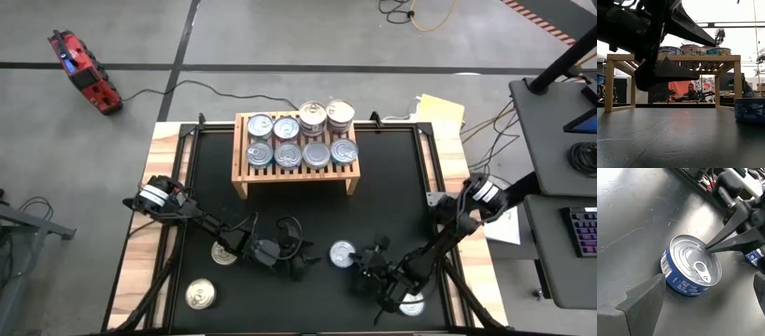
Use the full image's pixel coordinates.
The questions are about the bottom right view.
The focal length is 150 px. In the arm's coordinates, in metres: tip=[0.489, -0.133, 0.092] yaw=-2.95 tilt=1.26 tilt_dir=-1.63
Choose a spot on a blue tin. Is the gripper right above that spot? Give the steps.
Blue tin: at (691, 266)
Where the gripper would land: (654, 322)
Gap right in the picture ≈ 0.020 m
Gap up in the picture ≈ 0.063 m
Picture right, in the arm's axes = (cos(yaw), sin(yaw)) = (cos(-2.95), sin(-2.95)) = (-0.982, -0.190)
Picture up, in the arm's axes = (-sin(yaw), cos(yaw)) = (0.190, -0.982)
Move = gap right * picture right + gap up * picture up = 0.020 * (-0.982, -0.190) + 0.063 * (0.190, -0.982) = (-0.008, -0.066) m
Target = tip + move = (0.489, -0.133) + (-0.008, -0.066) = (0.481, -0.199) m
Distance to move = sqrt((-0.008)^2 + (-0.066)^2) = 0.066 m
Lined up (within 0.02 m)? 0.066 >= 0.02, so no
